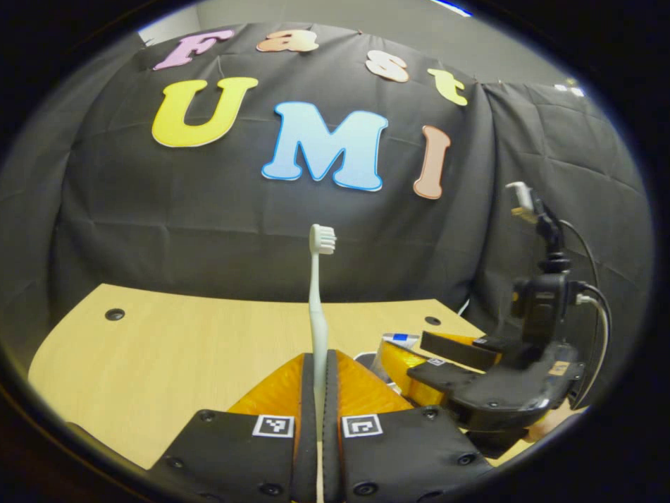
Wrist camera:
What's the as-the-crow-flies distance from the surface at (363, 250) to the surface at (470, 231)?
My estimate is 51.5 cm.
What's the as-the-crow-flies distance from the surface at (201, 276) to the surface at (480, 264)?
My estimate is 117.2 cm.
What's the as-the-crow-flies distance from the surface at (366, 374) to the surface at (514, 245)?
My estimate is 103.5 cm.
